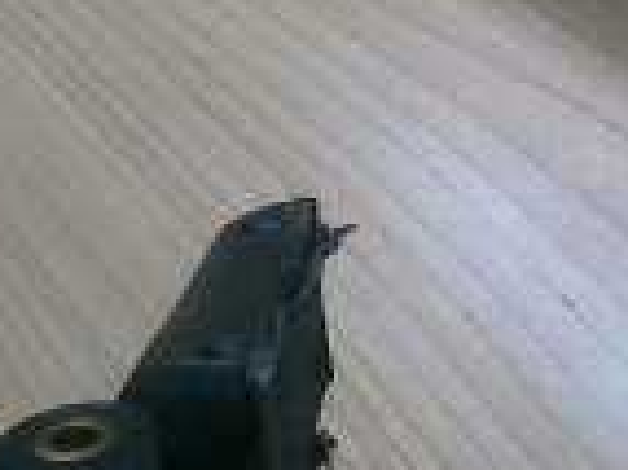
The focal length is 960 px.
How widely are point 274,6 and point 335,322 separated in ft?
0.274

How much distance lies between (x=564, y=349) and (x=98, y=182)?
111 mm

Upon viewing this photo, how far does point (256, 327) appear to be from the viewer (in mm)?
78

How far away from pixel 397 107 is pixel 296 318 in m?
0.121

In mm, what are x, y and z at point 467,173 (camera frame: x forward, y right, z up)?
(186, 31, 12)

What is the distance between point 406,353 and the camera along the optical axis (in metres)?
0.173

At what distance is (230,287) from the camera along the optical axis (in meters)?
0.086

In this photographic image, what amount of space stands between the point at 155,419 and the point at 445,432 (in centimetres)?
9.8

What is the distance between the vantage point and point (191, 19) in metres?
0.232

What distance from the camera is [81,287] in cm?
20.6

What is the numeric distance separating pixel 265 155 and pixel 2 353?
6.7cm

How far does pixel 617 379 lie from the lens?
0.157m

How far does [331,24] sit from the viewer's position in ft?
0.710

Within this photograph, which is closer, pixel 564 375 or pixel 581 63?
pixel 564 375

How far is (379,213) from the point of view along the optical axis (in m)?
0.189

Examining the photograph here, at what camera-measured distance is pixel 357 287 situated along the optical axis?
0.183m

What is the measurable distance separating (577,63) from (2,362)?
13.2 cm

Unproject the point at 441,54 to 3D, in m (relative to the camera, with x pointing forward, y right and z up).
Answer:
(0.202, 0.028, 0.038)

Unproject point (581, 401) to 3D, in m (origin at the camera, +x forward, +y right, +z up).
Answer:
(0.157, 0.045, -0.028)
